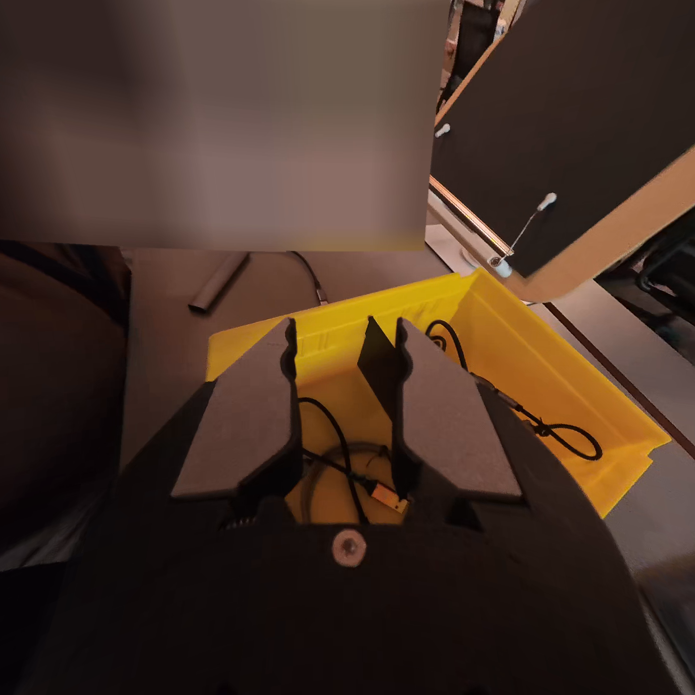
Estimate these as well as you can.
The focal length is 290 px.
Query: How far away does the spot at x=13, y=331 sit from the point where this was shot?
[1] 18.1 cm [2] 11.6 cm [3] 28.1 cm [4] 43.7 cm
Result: [1] 18.1 cm
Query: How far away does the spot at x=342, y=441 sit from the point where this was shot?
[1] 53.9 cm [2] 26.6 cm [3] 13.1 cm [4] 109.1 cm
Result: [2] 26.6 cm
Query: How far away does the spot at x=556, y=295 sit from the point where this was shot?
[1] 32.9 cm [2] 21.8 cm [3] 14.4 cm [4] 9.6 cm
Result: [1] 32.9 cm
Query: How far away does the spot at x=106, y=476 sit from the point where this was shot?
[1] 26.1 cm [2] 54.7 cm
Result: [1] 26.1 cm
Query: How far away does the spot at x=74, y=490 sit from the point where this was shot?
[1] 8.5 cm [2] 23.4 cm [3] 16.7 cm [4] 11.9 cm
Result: [2] 23.4 cm
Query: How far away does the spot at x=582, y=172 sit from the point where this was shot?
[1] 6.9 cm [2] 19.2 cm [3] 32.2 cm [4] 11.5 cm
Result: [3] 32.2 cm
